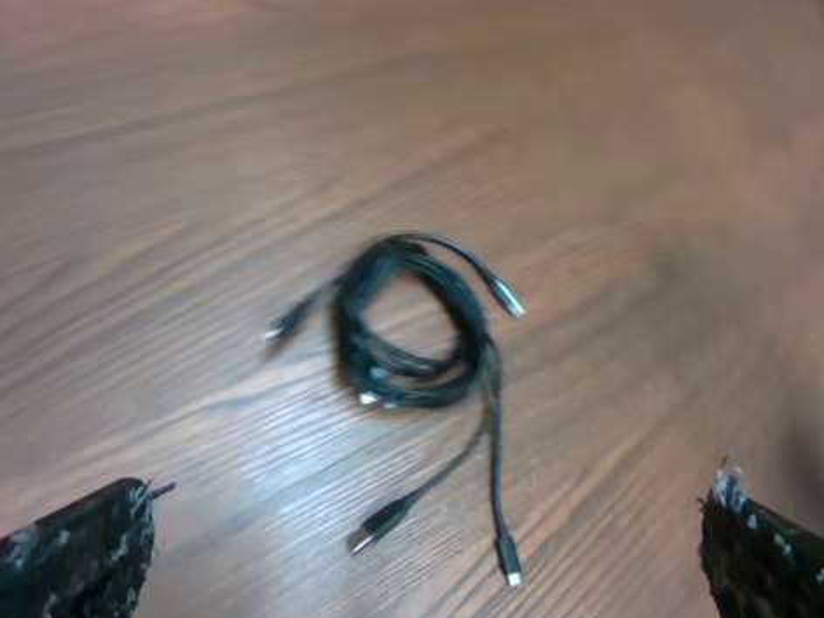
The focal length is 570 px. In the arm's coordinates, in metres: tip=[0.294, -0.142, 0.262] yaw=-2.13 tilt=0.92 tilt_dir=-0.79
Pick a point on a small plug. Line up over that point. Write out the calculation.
Small plug: pixel (388, 515)
Where the gripper would land: (299, 553)
Offset right in the picture ≈ 0.053 m
Offset up in the picture ≈ 0.023 m
Picture right, in the arm's axes = (cos(yaw), sin(yaw)) = (cos(-2.13), sin(-2.13)) = (-0.531, -0.848)
Picture up, in the arm's axes = (-sin(yaw), cos(yaw)) = (0.848, -0.531)
Move = offset right · picture right + offset up · picture up = 0.053 · (-0.531, -0.848) + 0.023 · (0.848, -0.531) = (-0.009, -0.057) m
Goal = tip + move = (0.294, -0.142) + (-0.009, -0.057) = (0.285, -0.199) m
Distance to move = √((-0.009)² + (-0.057)²) = 0.058 m
Lined up to begin with (within 0.02 m)? 0.058 ≥ 0.02, so no
